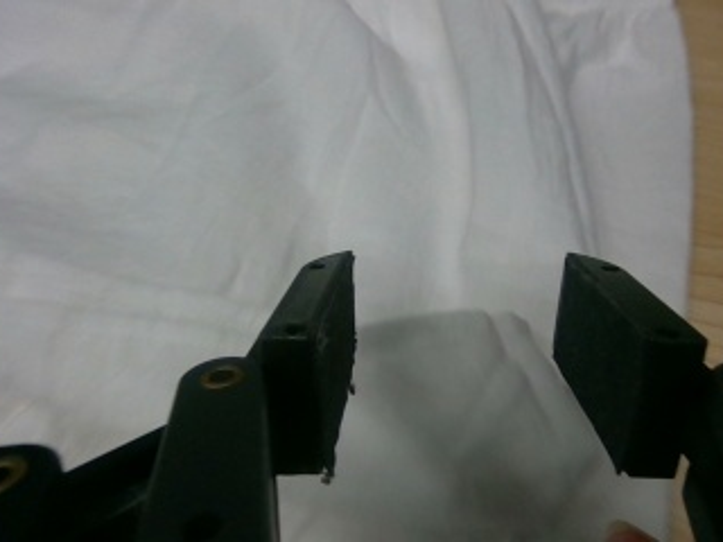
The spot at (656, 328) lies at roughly 6.9 cm from the camera.
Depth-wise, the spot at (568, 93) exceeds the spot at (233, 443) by 15.6 cm.
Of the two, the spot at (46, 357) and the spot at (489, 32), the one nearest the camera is the spot at (46, 357).
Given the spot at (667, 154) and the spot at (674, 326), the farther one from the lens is the spot at (667, 154).
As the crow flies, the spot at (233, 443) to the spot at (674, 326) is 6.4 cm.
